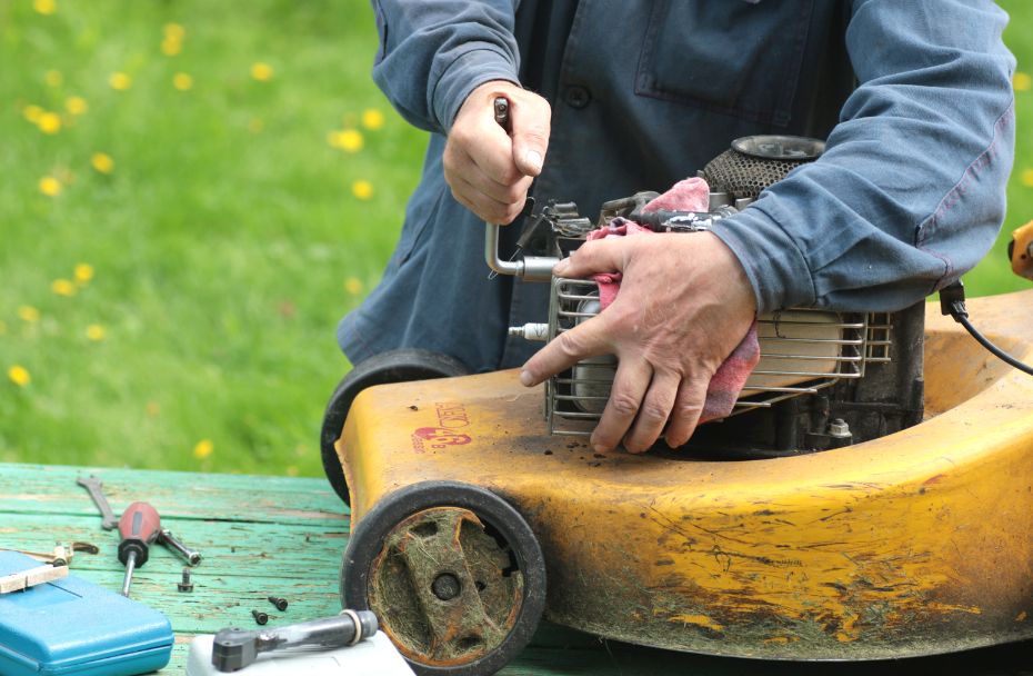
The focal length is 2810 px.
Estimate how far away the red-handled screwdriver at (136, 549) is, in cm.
425.8
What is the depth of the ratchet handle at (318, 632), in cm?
315.6
